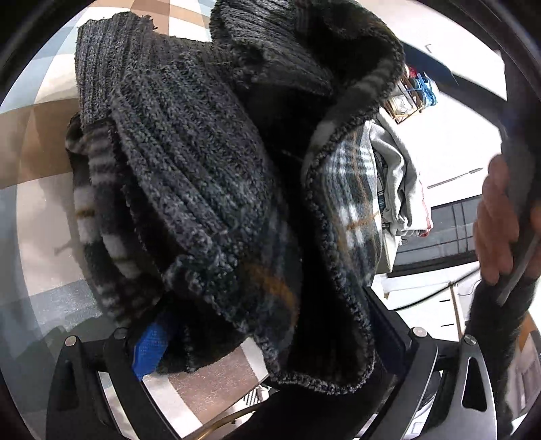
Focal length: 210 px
Quick one: point (242, 373) nearer the lens than point (411, 129)? Answer: yes
Quick one: point (432, 171) nearer the lens than point (210, 380)? Answer: no
How far does point (432, 171) sit from point (242, 373) (centimetres)? Answer: approximately 155.9 cm
More than 66 cm between the camera and point (416, 134)? Answer: yes
